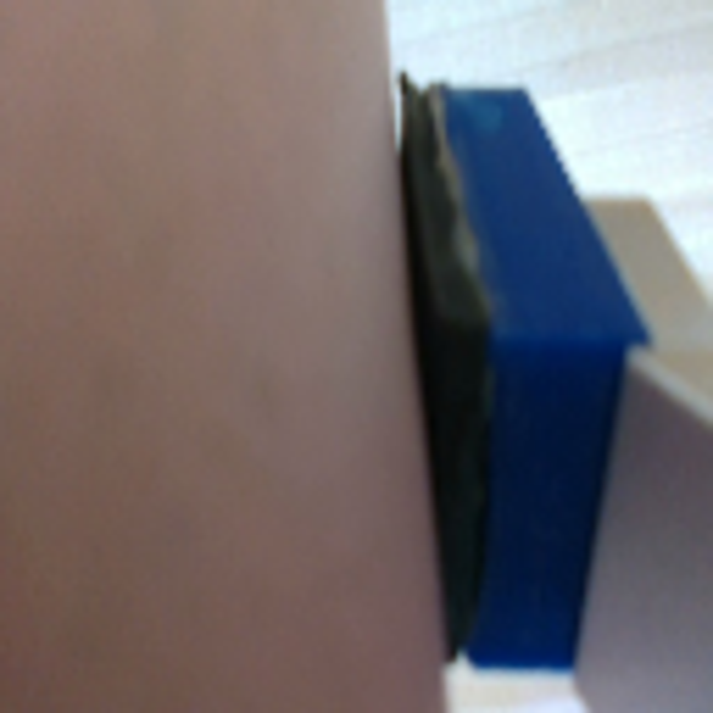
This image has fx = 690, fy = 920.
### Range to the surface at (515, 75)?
23.7cm.

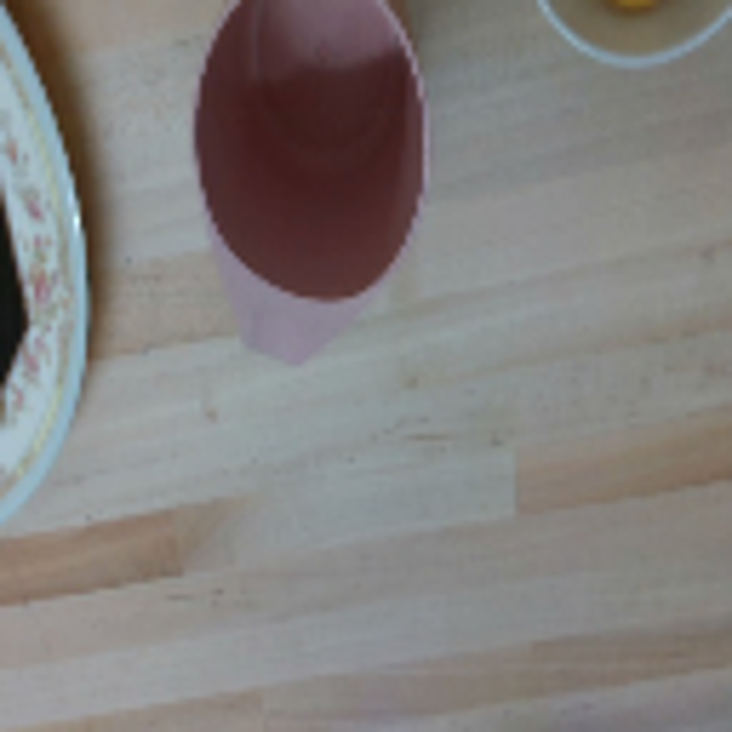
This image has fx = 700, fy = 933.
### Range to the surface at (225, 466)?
38.9cm.

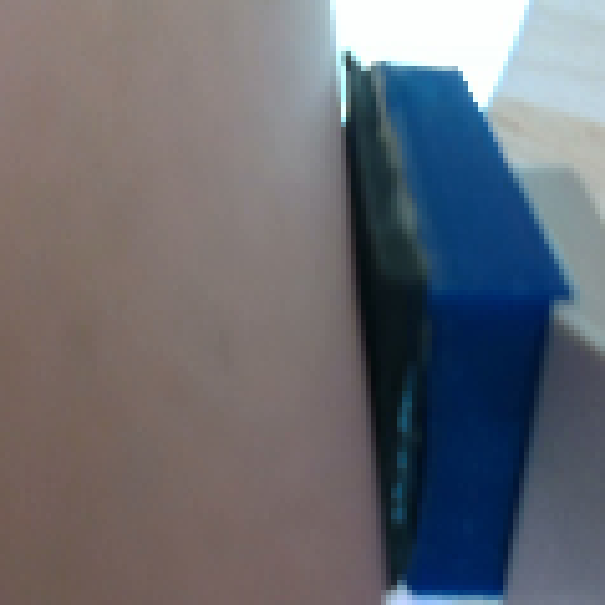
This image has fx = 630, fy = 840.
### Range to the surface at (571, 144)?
23.9cm.

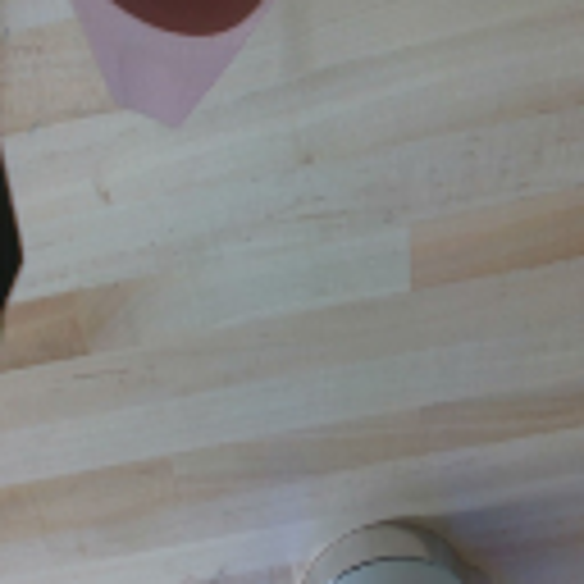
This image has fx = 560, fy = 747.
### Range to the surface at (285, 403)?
36.1cm.

